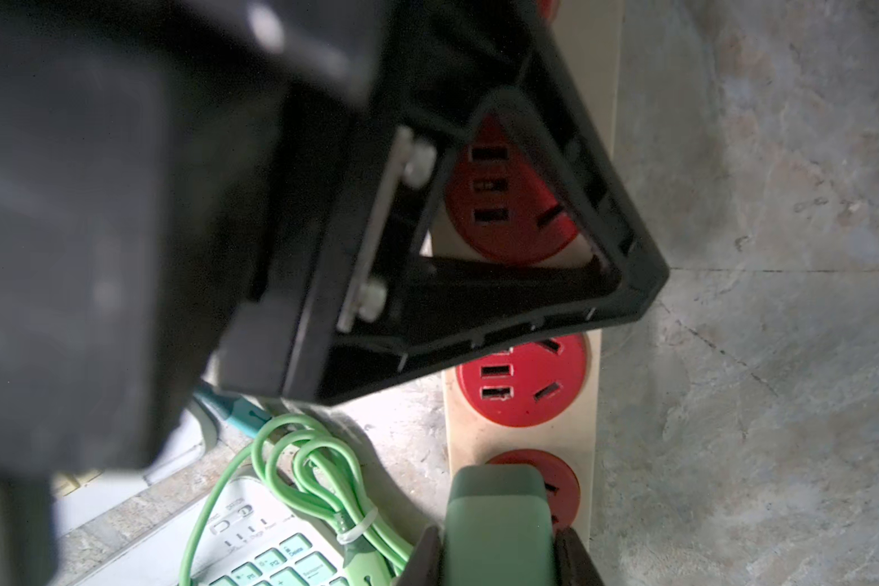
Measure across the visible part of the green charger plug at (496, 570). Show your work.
True span ~ 2.4 cm
Edges: (441, 570), (556, 570)
Span in the image = 556 - 441 = 115 px
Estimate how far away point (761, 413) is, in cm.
14.5
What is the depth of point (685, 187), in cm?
12.1
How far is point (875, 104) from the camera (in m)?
0.110
